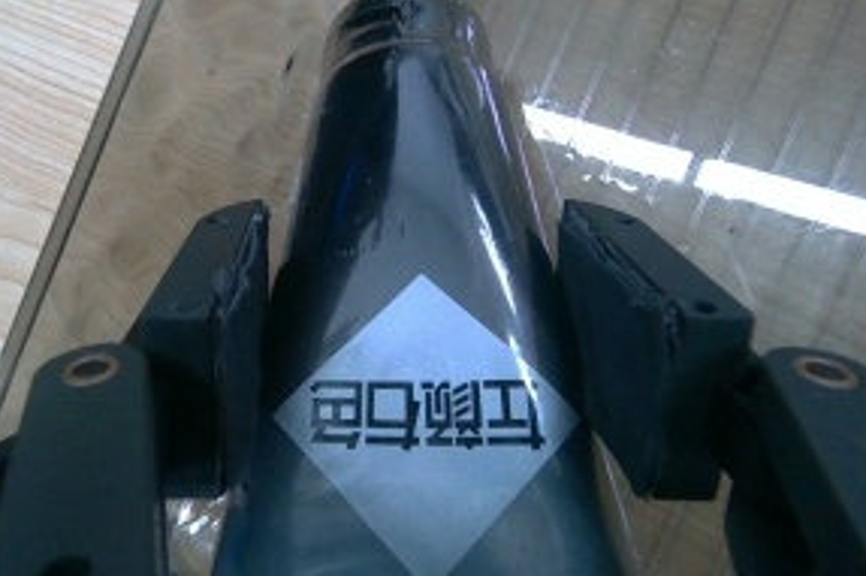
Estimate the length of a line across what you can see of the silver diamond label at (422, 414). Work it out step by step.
True span: about 2.6 cm
Edges: (353, 341), (507, 506)
Apparent span = sqrt((507 - 353)^2 + (506 - 341)^2) = 226 px
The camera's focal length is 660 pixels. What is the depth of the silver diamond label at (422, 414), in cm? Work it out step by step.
Distance from the camera = focal length * true span / apparent span = 660 * 2.6 / 226 = 7.6 cm
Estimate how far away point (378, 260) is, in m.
0.089
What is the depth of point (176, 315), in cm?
7.0
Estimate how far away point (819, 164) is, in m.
0.134
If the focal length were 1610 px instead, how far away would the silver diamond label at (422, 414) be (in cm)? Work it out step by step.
Distance from the camera = focal length * true span / apparent span = 1610 * 2.6 / 226 = 18.5 cm
